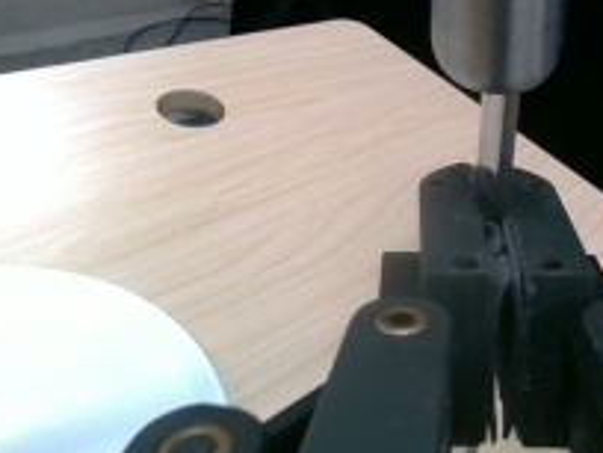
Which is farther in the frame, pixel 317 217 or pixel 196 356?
pixel 317 217

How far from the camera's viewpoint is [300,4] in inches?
58.76

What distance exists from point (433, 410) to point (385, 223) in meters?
0.389

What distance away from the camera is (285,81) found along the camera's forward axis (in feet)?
1.808

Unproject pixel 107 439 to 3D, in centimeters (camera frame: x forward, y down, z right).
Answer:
(29.9, 9.0, -8.0)

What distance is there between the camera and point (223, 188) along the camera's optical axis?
1.446ft

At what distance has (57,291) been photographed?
0.348 m

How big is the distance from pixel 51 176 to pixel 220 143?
110mm

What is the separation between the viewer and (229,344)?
353 millimetres

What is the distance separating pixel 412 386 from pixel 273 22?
4.989ft

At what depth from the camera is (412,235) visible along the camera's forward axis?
1.443ft

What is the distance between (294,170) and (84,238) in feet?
0.481

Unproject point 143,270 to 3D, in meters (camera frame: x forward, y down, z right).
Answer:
(0.380, 0.024, -0.085)

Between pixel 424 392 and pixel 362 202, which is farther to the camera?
pixel 362 202

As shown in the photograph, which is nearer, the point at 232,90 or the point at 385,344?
the point at 385,344

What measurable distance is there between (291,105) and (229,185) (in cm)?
11.6

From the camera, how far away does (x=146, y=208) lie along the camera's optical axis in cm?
41.5

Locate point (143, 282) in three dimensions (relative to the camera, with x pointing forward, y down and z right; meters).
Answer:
(0.374, 0.030, -0.084)

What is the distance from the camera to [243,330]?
362mm

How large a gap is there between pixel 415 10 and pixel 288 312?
1.104m

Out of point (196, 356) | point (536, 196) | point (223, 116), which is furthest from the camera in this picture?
point (223, 116)

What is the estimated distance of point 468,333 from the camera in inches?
3.12

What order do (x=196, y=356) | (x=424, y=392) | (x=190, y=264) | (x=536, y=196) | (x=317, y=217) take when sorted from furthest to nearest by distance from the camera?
1. (x=317, y=217)
2. (x=190, y=264)
3. (x=196, y=356)
4. (x=536, y=196)
5. (x=424, y=392)
